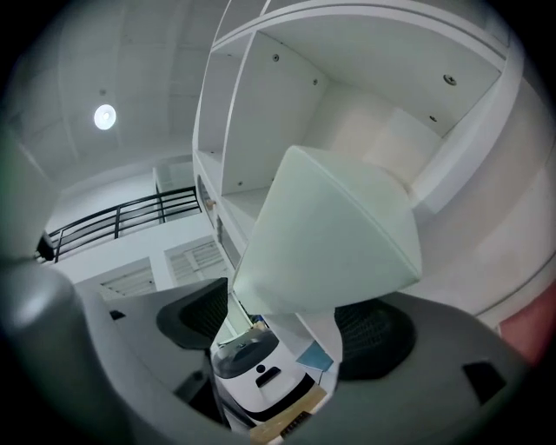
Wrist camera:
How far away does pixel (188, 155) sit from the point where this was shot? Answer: 2.828 m.
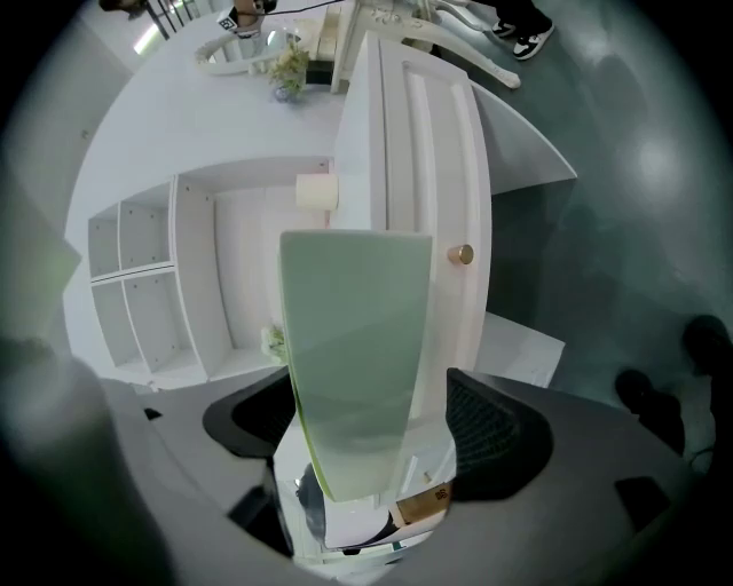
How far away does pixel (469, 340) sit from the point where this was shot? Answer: 0.215 m.
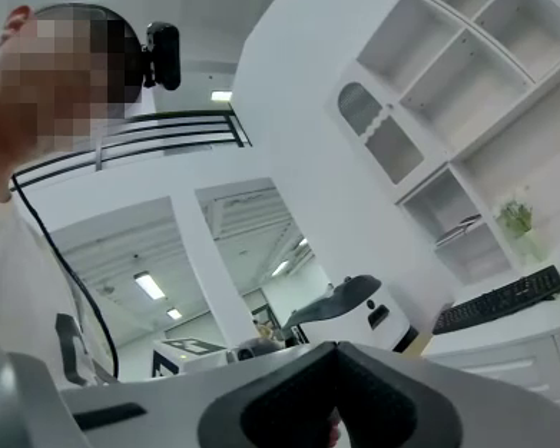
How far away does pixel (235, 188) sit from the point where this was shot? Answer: 2.163 m.
